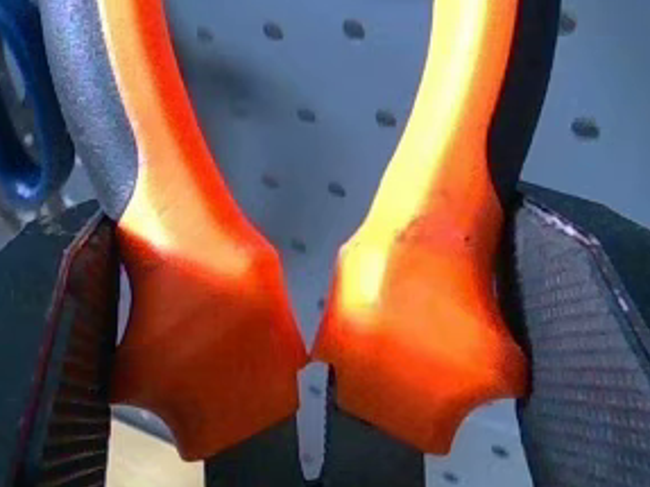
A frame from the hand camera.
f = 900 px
nearer to lens (the spot at pixel (x=254, y=109) / the orange-and-black pliers at (x=195, y=277)): the orange-and-black pliers at (x=195, y=277)
the spot at pixel (x=551, y=268) z distance from camera: 8.5 centimetres
depth at the spot at pixel (x=524, y=338): 9.3 centimetres
depth at the spot at pixel (x=565, y=243): 8.2 centimetres
the spot at pixel (x=202, y=207) distance from lens: 8.6 centimetres
the spot at pixel (x=275, y=89) or the spot at pixel (x=549, y=322) in front: the spot at pixel (x=549, y=322)
